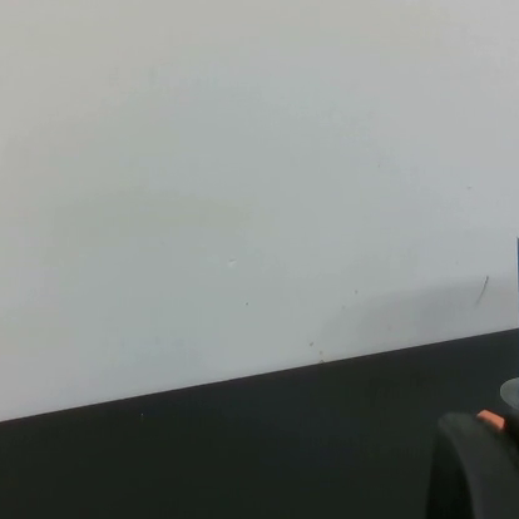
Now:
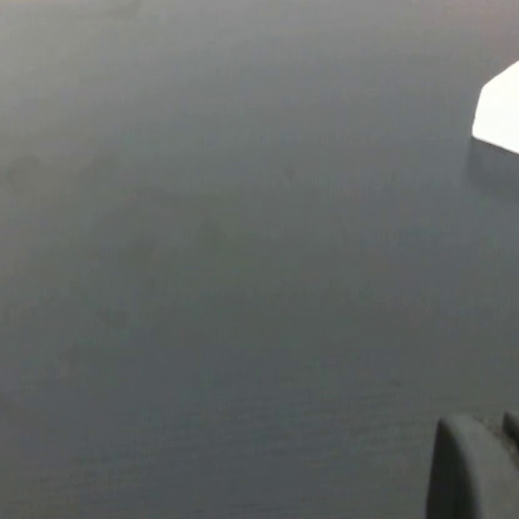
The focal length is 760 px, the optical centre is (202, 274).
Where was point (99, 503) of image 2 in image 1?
out of view
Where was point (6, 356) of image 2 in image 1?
out of view
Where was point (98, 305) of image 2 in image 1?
out of view
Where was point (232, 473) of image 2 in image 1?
out of view
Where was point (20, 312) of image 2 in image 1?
out of view
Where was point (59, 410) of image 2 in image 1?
out of view
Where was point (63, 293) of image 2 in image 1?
out of view
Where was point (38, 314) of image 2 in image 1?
out of view
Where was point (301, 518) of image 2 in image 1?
out of view
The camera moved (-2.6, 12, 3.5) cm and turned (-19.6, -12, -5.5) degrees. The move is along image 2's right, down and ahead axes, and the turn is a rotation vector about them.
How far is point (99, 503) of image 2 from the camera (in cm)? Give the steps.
Same point in image 1: out of view, so can't triangulate
Estimated depth ≈ 22.5 cm
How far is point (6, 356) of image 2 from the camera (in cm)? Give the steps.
Same point in image 1: out of view, so can't triangulate
Estimated depth ≈ 27.5 cm
